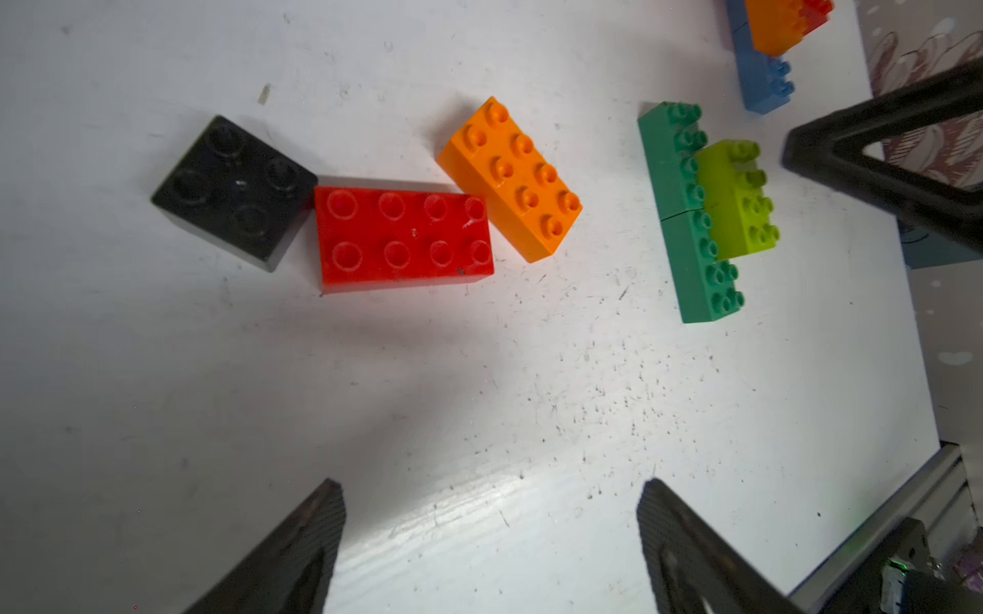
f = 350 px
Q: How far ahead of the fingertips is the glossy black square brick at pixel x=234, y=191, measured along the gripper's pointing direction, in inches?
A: Estimated 1.7 inches.
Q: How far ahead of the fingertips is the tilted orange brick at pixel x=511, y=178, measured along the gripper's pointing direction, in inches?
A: Estimated 3.5 inches.
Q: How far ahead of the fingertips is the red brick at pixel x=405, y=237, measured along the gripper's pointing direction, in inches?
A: Estimated 2.4 inches.
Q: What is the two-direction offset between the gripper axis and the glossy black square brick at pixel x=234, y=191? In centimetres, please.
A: Shift 7.6 centimetres to the left and 6.9 centimetres up.
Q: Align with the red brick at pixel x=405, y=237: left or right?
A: Easy: left.
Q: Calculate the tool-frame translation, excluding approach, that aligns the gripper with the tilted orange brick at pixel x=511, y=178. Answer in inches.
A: Aligning the claw with the tilted orange brick at pixel x=511, y=178 in the gripper's frame takes 0.4 inches to the right and 2.6 inches up.
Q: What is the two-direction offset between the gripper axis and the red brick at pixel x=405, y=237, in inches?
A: To line the gripper up with the red brick at pixel x=405, y=237 in its own frame, it should move 1.2 inches to the left and 2.0 inches up.
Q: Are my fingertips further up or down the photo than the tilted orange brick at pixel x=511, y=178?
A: The fingertips are further down in the photo.
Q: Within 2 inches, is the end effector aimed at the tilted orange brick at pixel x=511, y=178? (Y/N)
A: N
